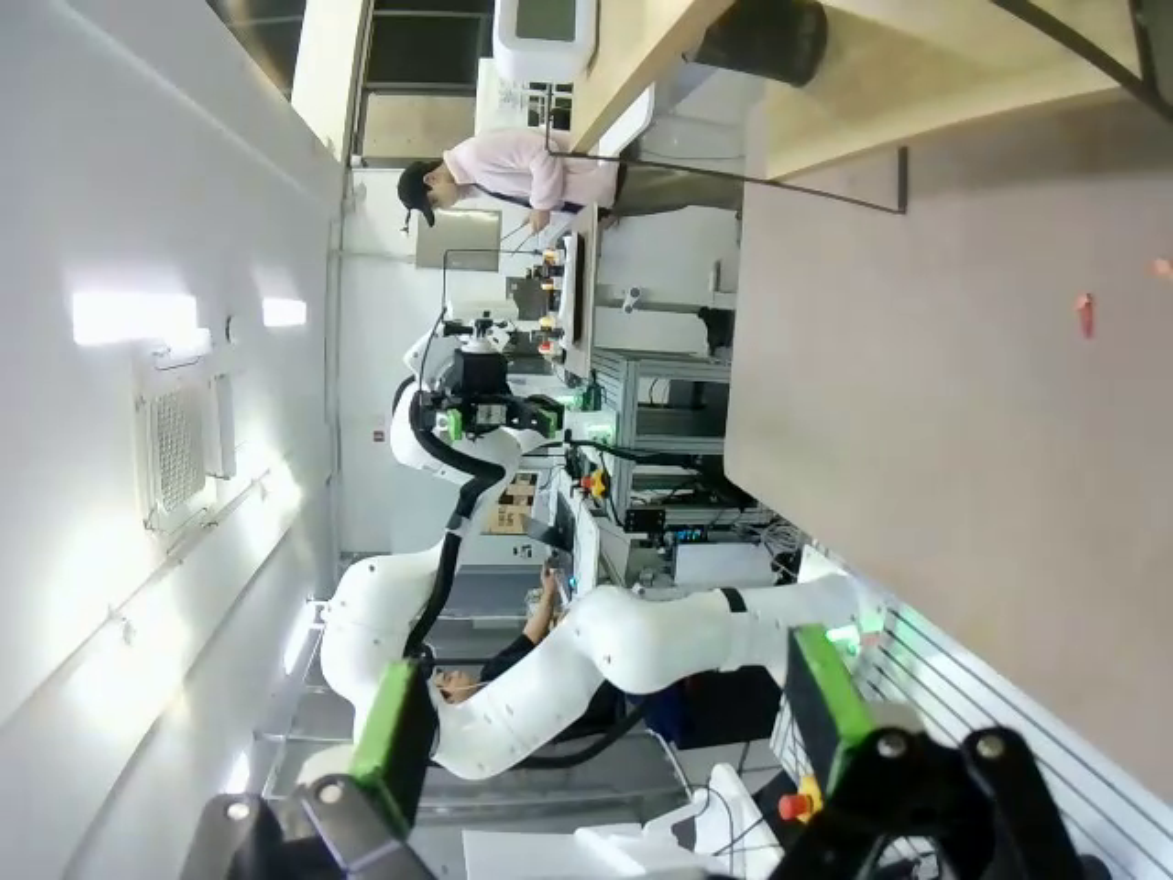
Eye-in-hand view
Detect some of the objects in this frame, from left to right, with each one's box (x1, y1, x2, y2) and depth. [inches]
1. ceiling light: [71, 292, 198, 346]; 76.7 in
2. air conditioner: [134, 352, 236, 537]; 105.2 in
3. ceiling light: [262, 297, 308, 328]; 152.3 in
4. white electronic device: [493, 0, 597, 84]; 15.5 in
5. metal shelf: [592, 348, 773, 526]; 92.2 in
6. white electronic device: [673, 543, 777, 590]; 98.6 in
7. small red object: [779, 794, 814, 821]; 34.0 in
8. small red object: [1076, 293, 1094, 339]; 14.6 in

